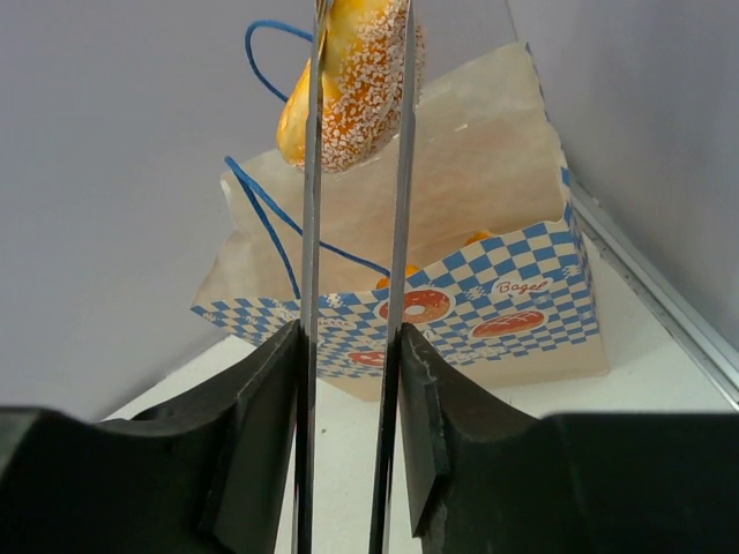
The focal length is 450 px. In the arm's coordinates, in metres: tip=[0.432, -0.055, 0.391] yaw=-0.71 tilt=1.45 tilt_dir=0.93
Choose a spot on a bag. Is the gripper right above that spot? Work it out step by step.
Bag: pixel (504, 305)
Going straight down, the gripper lands at: (350, 334)
Offset right in the image ≈ 0.019 m
Offset up in the image ≈ 0.079 m
Image right, in the arm's axes = (cos(yaw), sin(yaw)) = (cos(-0.71), sin(-0.71)) = (0.758, -0.652)
Image up, in the arm's axes = (-sin(yaw), cos(yaw)) = (0.652, 0.758)
Move = offset right · image right + offset up · image up = 0.019 · (0.758, -0.652) + 0.079 · (0.652, 0.758) = (0.066, 0.047) m
Target = tip + move = (0.432, -0.055) + (0.066, 0.047) = (0.498, -0.008) m
Length of the move = √(0.066² + 0.047²) = 0.081 m
Lined up (within 0.02 m)? 0.081 ≥ 0.02, so no
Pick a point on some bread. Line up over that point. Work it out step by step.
Bread: pixel (365, 29)
Going straight down, the gripper lands at: (350, 334)
Offset right in the image ≈ 0.030 m
Offset up in the image ≈ 0.083 m
Image right, in the arm's axes = (cos(yaw), sin(yaw)) = (cos(-0.71), sin(-0.71)) = (0.758, -0.652)
Image up, in the arm's axes = (-sin(yaw), cos(yaw)) = (0.652, 0.758)
Move = offset right · image right + offset up · image up = 0.030 · (0.758, -0.652) + 0.083 · (0.652, 0.758) = (0.077, 0.043) m
Target = tip + move = (0.432, -0.055) + (0.077, 0.043) = (0.509, -0.012) m
Length of the move = √(0.077² + 0.043²) = 0.088 m
Lined up to begin with (within 0.02 m)? 0.088 ≥ 0.02, so no
